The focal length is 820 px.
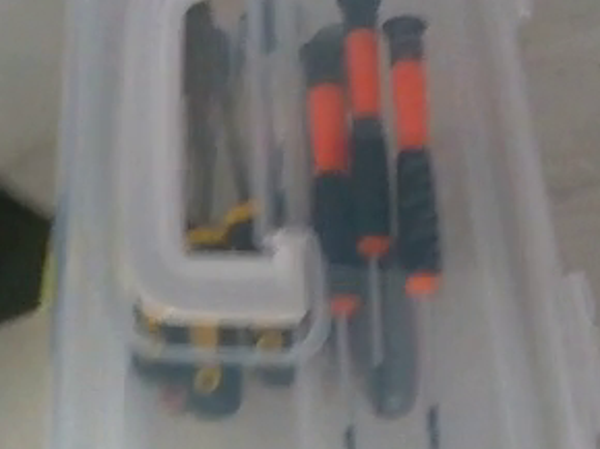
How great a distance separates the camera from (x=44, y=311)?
0.388 m

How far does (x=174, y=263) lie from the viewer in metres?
0.239

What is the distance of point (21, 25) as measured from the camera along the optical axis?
0.451 metres

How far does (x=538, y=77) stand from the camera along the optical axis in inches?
13.93

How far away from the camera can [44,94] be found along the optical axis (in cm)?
43.1

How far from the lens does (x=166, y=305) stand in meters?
0.235

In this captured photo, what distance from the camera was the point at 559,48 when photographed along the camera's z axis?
14.03 inches

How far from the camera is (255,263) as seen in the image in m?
0.231

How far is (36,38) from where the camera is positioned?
0.446 metres
